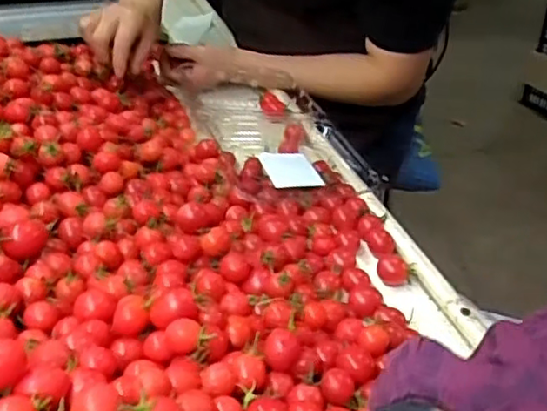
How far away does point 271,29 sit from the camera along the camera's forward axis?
105.7cm

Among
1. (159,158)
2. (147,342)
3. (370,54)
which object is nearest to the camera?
(147,342)

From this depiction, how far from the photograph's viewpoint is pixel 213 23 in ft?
4.303

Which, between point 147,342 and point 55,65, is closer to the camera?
point 147,342

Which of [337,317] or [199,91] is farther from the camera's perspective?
[199,91]

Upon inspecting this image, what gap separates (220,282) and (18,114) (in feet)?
1.012

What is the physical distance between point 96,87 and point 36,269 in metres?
0.389

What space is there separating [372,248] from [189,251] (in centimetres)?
19.4

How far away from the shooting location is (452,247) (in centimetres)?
212.9

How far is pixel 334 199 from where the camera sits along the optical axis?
2.298 feet

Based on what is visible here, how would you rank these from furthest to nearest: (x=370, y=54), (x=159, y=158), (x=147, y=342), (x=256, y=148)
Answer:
(x=370, y=54) → (x=256, y=148) → (x=159, y=158) → (x=147, y=342)

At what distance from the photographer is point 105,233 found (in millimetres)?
605

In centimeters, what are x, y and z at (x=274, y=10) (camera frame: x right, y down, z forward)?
(0.1, -30.8, 99.6)

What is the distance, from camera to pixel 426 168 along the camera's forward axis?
4.168 ft

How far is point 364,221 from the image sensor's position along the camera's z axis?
68.4 centimetres

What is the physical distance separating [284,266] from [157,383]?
0.708 ft

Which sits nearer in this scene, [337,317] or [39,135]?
[337,317]

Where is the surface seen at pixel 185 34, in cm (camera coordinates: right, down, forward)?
(-19.2, -37.5, 139.4)

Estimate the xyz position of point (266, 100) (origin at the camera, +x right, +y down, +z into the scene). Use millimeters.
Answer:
(-10, -155, 941)

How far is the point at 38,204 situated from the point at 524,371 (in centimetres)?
47.7

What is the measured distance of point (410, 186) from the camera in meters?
1.288

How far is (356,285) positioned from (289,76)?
0.463 m

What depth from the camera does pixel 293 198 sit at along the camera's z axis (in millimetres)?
703
